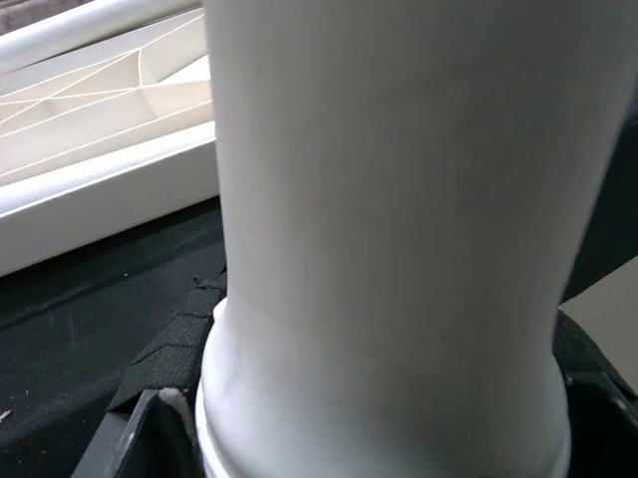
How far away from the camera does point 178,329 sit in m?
0.07

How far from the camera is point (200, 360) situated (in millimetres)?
68

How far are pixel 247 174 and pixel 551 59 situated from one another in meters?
0.04

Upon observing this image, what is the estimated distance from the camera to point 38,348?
164 mm

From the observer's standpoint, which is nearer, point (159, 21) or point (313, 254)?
point (313, 254)

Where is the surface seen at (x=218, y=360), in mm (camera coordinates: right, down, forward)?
(-17, 20, 66)

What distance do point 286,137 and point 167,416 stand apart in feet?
0.15

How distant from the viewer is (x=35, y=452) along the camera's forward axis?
0.465 ft

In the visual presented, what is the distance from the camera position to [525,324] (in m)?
0.06

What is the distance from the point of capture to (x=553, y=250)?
0.07m

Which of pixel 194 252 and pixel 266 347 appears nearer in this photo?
pixel 266 347

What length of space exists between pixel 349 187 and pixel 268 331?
26 millimetres

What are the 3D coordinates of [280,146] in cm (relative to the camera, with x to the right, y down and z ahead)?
(-0.6, -1.2, 5.4)

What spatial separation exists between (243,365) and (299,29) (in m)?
0.05

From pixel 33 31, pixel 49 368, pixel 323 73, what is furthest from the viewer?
pixel 33 31

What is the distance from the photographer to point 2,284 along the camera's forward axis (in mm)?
194

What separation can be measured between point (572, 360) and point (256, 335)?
5.4 cm

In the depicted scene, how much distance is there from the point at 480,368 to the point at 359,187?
3.3cm

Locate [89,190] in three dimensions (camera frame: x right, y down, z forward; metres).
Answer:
(-0.108, -0.022, 0.186)

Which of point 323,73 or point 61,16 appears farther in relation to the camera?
point 61,16

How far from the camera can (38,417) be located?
14.5 centimetres

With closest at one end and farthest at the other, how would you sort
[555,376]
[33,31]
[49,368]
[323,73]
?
[323,73], [555,376], [49,368], [33,31]

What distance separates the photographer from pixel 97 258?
7.70 inches
